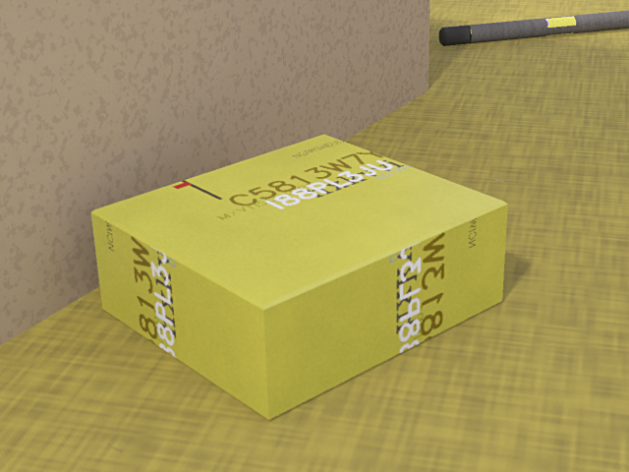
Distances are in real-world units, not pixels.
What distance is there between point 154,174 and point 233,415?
0.314 ft

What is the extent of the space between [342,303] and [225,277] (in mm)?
28

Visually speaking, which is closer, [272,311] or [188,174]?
[272,311]

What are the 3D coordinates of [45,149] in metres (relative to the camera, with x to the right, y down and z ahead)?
(-0.069, -0.022, 0.289)

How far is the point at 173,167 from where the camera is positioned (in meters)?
0.336

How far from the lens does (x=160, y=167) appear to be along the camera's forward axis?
33.0cm

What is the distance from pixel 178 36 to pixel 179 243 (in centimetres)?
7.9

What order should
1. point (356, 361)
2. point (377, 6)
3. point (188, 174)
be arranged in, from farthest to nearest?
point (377, 6) > point (188, 174) > point (356, 361)

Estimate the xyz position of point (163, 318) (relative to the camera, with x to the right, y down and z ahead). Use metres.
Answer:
(-0.038, 0.020, 0.280)

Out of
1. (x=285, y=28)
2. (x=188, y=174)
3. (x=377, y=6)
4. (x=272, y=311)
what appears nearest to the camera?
(x=272, y=311)

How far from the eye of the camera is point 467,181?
0.382 metres

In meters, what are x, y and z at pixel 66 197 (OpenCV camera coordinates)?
(-0.066, -0.010, 0.299)

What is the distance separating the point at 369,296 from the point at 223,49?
4.47 inches

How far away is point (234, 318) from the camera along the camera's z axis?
0.254 metres

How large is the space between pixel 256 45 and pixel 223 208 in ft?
0.283

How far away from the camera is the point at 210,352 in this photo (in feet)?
0.876

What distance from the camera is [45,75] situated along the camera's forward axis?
283mm

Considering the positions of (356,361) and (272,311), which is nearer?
(272,311)

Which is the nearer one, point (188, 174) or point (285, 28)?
point (188, 174)

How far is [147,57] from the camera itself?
1.033 feet

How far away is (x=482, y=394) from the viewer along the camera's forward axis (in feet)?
0.868

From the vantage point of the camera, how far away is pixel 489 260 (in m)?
0.294
